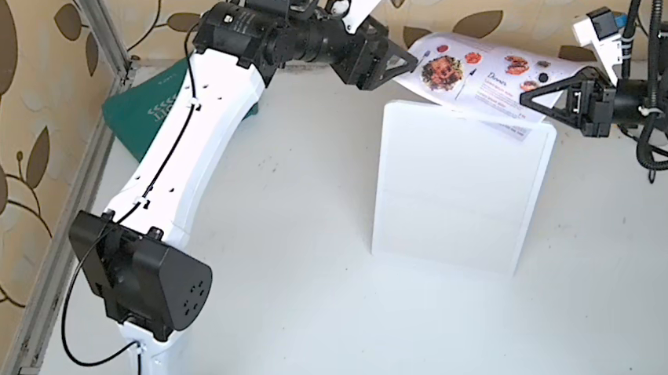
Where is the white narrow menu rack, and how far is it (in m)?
(441, 169), 0.793 m
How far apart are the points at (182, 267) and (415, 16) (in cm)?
79.9
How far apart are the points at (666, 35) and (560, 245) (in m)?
0.44
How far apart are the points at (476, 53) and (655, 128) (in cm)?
23.9
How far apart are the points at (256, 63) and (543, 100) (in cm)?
38.1
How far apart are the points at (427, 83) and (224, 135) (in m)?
0.33
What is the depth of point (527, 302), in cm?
90.7
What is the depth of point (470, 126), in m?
0.77
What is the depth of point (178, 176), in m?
0.50
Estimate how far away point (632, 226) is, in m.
0.99
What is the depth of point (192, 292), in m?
0.53
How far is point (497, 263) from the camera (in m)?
0.90
